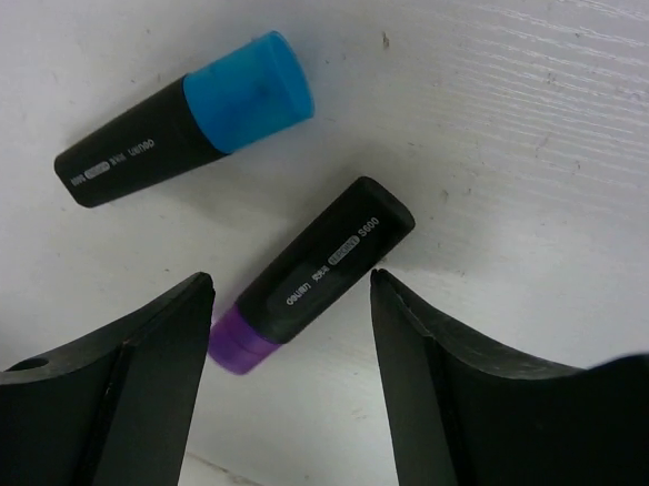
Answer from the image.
Question: Does the blue highlighter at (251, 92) appear on the left or right relative to the tool tip?
Answer: left

Question: What's the forward offset of the blue highlighter from the fingertips along the tool axis? I need it in centimeters.
Answer: 2.6 centimetres

